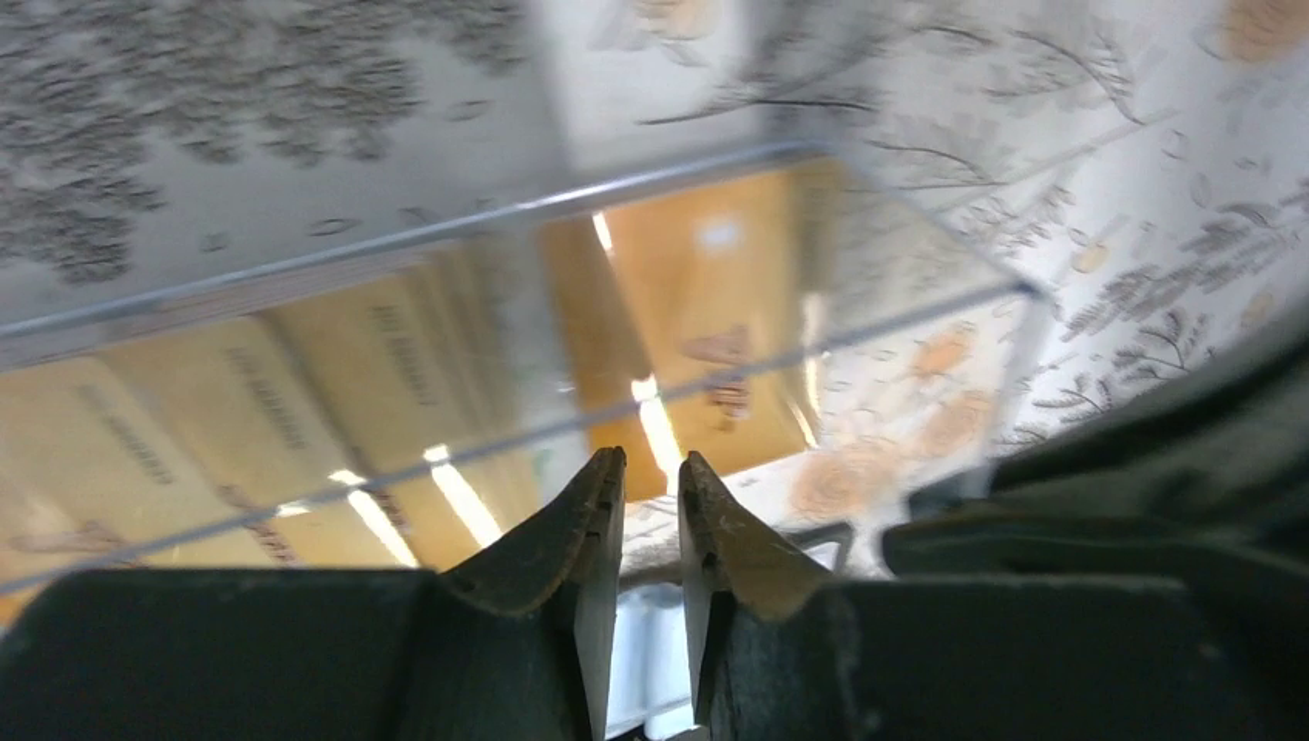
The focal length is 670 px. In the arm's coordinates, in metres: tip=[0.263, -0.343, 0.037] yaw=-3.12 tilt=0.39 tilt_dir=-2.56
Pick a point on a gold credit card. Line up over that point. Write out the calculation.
Gold credit card: at (219, 385)
Going straight down, the gripper lands at: (619, 399)
Error right in the picture ≈ -0.081 m
Error up in the picture ≈ 0.025 m
Picture right, in the arm's axes = (cos(yaw), sin(yaw)) = (cos(-3.12), sin(-3.12)) = (-1.000, -0.022)
Picture up, in the arm's axes = (-sin(yaw), cos(yaw)) = (0.022, -1.000)
Move = error right × picture right + error up × picture up = -0.081 × (-1.000, -0.022) + 0.025 × (0.022, -1.000) = (0.082, -0.023) m
Target = tip + move = (0.263, -0.343) + (0.082, -0.023) = (0.345, -0.366) m
Length of the move = √(0.082² + (-0.023)²) = 0.085 m
Lined up before moving (within 0.02 m)? 0.085 ≥ 0.02, so no
